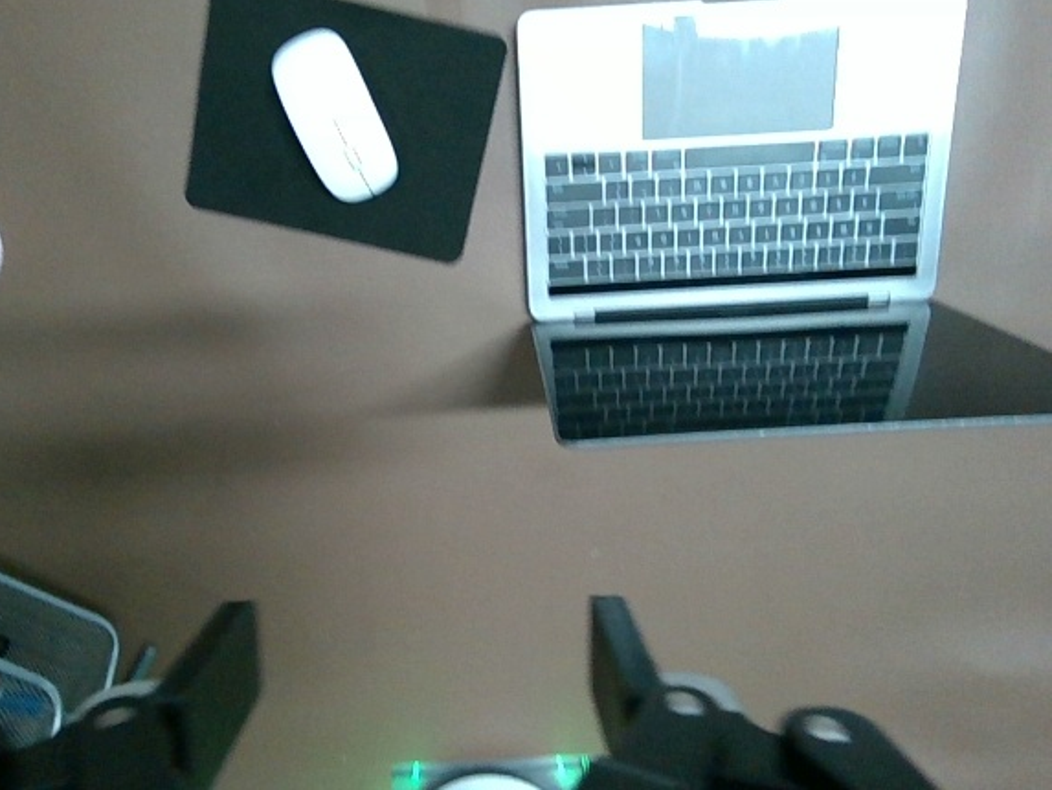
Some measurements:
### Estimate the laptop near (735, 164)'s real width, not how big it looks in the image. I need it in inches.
11.8 in

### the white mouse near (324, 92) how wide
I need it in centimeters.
5.6 cm

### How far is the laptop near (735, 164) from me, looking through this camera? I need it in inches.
19.7 in

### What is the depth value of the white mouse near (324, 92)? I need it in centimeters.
47.4 cm

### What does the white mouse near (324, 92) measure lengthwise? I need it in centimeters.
11.4 cm

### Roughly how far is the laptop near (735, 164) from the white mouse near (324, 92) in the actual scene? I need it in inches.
11.4 in

